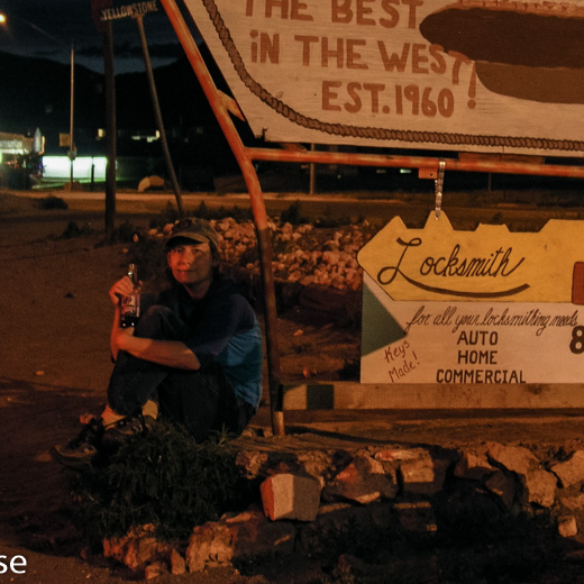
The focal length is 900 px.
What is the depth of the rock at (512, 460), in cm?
499.6
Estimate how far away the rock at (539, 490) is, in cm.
498.8
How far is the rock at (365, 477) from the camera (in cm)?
478.5
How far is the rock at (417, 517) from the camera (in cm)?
482.4
